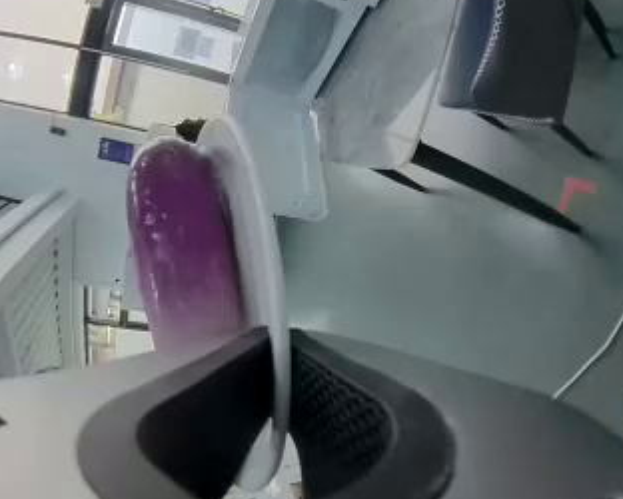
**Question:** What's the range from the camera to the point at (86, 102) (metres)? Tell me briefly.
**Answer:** 2.91 metres from the camera.

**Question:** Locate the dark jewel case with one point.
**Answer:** I can't see the dark jewel case here.

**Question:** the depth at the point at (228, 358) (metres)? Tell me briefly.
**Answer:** About 0.09 metres from the camera.

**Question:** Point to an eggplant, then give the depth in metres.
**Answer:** (176, 234), 0.12 metres

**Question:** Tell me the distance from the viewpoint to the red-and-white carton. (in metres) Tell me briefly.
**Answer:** No red-and-white carton in view, so I can't say.

